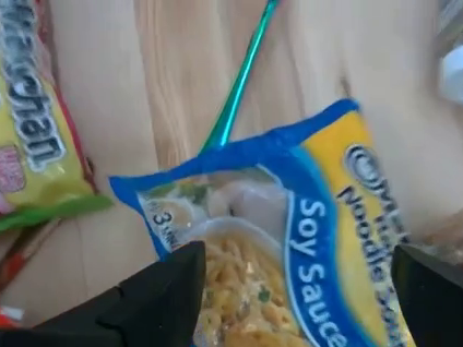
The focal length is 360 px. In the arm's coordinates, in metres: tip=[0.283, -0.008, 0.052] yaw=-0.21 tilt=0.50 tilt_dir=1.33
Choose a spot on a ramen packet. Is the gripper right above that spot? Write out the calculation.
Ramen packet: pixel (281, 196)
Where the gripper would land: (298, 257)
Offset right in the picture ≈ -0.006 m
Offset up in the picture ≈ 0.021 m
Picture right, in the arm's axes = (cos(yaw), sin(yaw)) = (cos(-0.21), sin(-0.21)) = (0.978, -0.208)
Picture up, in the arm's axes = (-sin(yaw), cos(yaw)) = (0.208, 0.978)
Move = offset right × picture right + offset up × picture up = -0.006 × (0.978, -0.208) + 0.021 × (0.208, 0.978) = (-0.001, 0.022) m
Target = tip + move = (0.283, -0.008) + (-0.001, 0.022) = (0.282, 0.014) m
Length of the move = √((-0.001)² + 0.022²) = 0.022 m
Lined up (within 0.02 m)? 0.022 ≥ 0.02, so no
